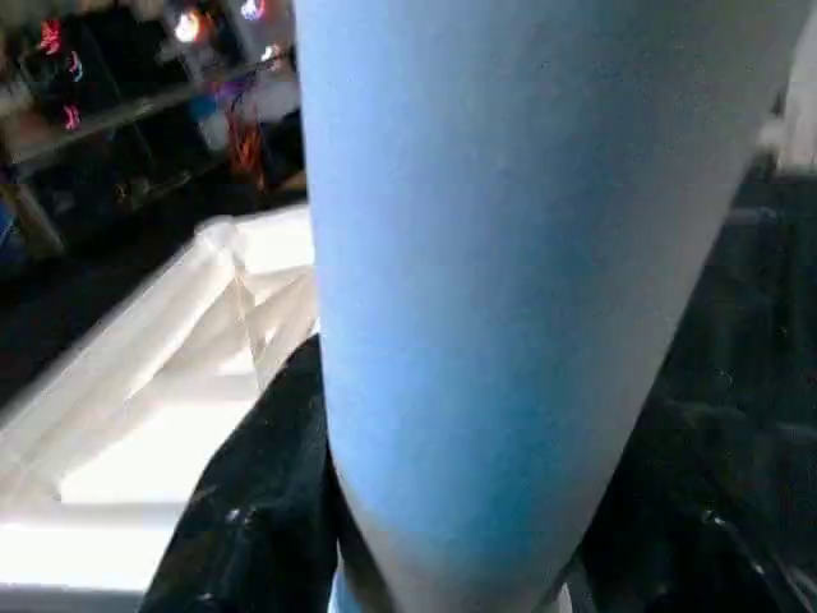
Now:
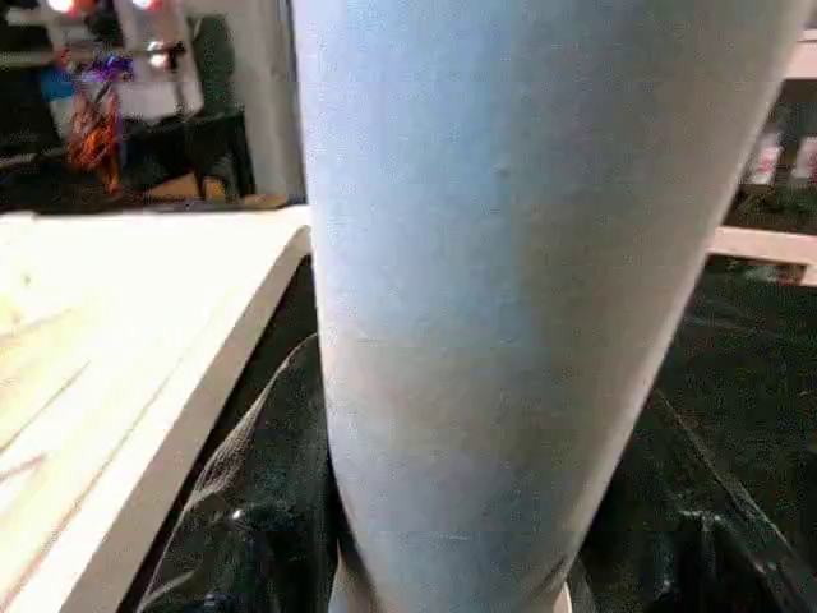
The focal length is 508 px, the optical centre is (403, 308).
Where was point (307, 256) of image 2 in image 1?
hidden
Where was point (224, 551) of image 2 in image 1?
on the gripper
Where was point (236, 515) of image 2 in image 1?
on the gripper
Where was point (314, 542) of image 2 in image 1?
on the gripper
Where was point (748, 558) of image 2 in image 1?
on the gripper
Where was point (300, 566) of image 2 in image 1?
on the gripper
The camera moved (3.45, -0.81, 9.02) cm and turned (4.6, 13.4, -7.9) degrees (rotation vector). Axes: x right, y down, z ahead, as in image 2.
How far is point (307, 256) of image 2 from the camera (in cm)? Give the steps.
Same point in image 1: hidden, so can't triangulate
Depth ≈ 50.3 cm
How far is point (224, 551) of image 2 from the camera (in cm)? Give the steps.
Same point in image 1: it moves with the camera, so can't triangulate
Depth ≈ 5.3 cm
